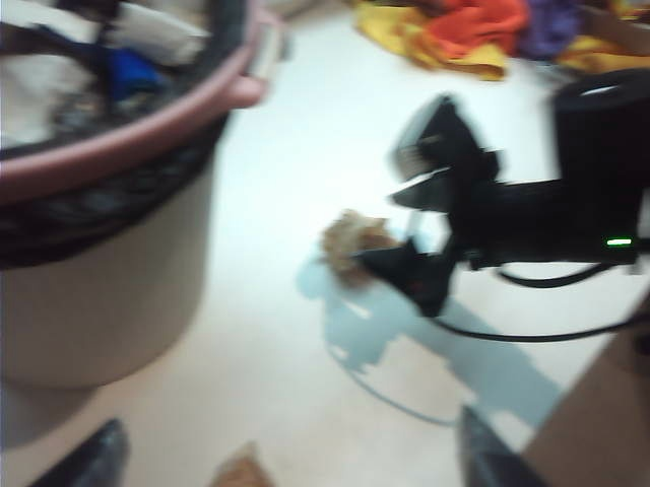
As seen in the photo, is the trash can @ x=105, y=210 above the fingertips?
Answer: Yes.
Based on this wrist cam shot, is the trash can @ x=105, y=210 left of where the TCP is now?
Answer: Yes.
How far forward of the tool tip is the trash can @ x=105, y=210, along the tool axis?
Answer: I'd say 3.4 inches.
